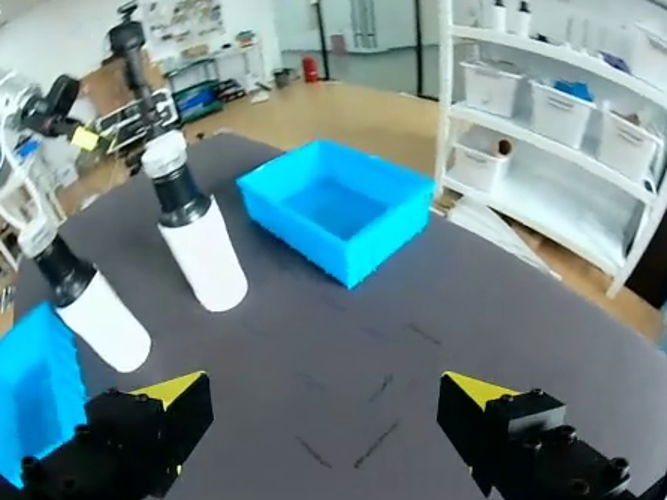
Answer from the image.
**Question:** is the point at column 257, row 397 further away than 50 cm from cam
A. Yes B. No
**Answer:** B.

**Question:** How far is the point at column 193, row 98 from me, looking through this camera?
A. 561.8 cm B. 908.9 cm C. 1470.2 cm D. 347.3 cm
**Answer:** D.

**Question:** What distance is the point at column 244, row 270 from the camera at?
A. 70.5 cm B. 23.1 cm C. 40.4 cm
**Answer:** C.

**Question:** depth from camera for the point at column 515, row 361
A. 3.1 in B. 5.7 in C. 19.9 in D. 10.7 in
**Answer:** D.

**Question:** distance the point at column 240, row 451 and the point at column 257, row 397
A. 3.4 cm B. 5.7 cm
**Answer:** B.

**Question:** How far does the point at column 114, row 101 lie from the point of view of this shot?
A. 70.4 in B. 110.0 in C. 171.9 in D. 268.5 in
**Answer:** B.

